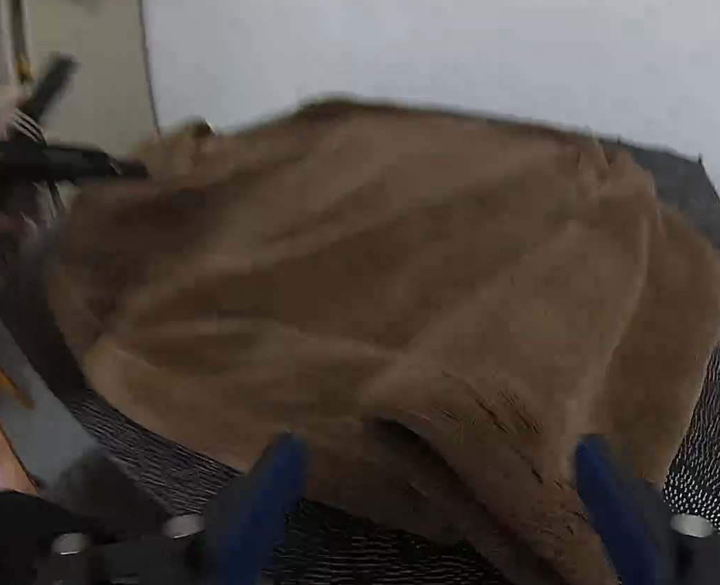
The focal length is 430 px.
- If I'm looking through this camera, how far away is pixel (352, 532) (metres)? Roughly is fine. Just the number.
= 0.17
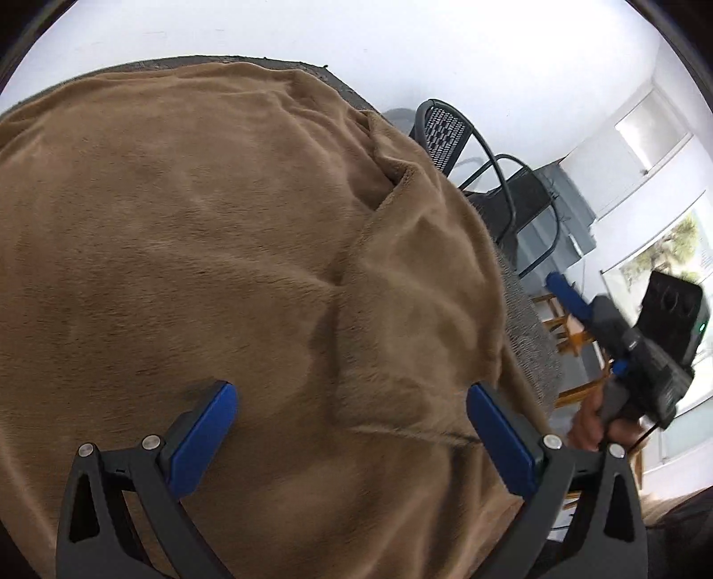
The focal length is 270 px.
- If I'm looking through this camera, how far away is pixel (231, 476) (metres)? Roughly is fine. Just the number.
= 0.09
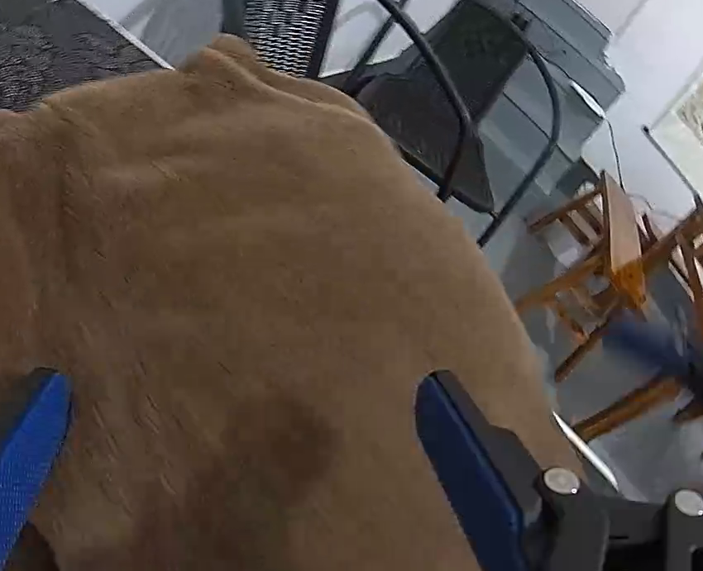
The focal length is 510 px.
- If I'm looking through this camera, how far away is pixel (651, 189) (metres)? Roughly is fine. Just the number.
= 2.61
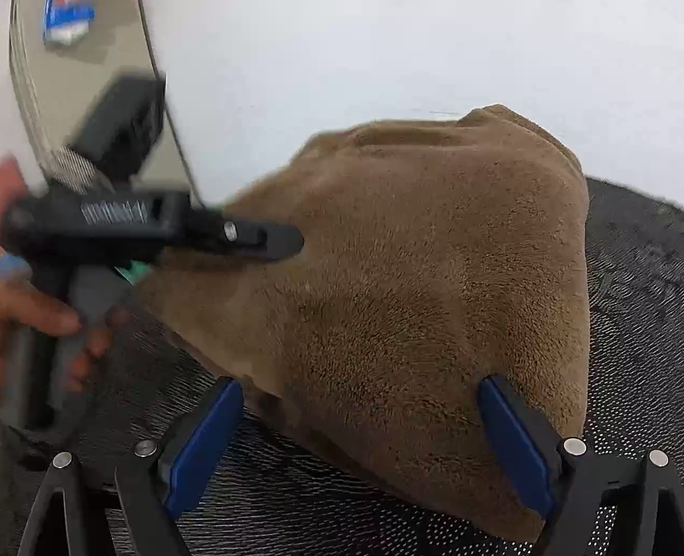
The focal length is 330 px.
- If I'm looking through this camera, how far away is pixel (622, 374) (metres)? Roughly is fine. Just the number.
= 0.14
